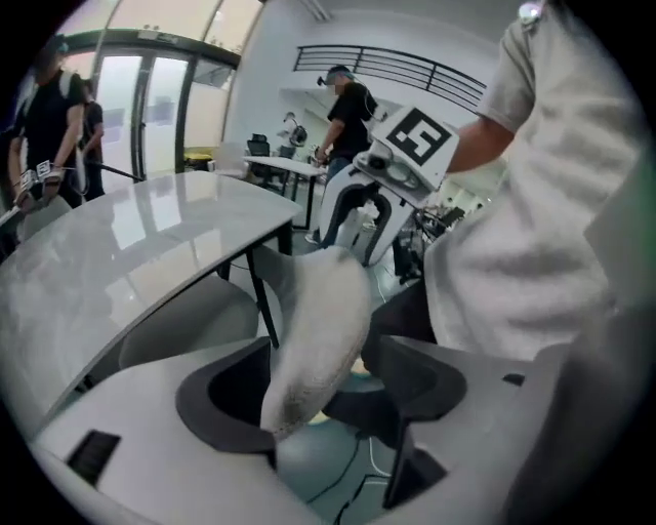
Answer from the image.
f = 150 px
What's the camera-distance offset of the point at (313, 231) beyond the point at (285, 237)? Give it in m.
about 1.52 meters
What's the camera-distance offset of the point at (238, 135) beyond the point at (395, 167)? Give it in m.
about 2.38 meters
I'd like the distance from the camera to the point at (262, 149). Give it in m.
about 2.50 meters
